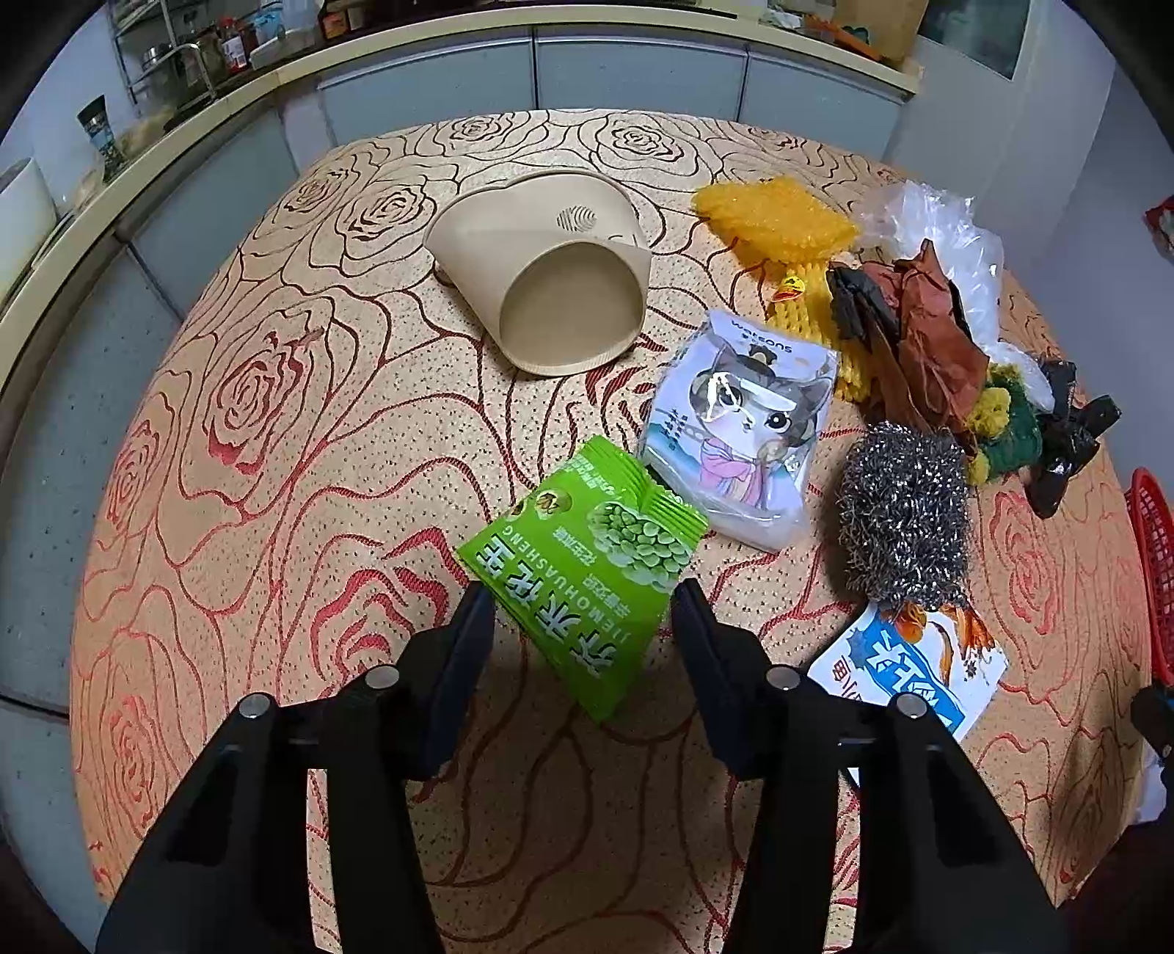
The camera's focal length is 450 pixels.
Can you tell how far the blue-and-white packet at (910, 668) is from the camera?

107 mm

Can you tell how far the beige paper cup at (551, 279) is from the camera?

127 mm

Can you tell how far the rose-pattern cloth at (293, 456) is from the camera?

147 mm

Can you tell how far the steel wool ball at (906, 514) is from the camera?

100 mm

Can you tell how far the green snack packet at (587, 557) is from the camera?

113 mm

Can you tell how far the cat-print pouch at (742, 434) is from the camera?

124 mm

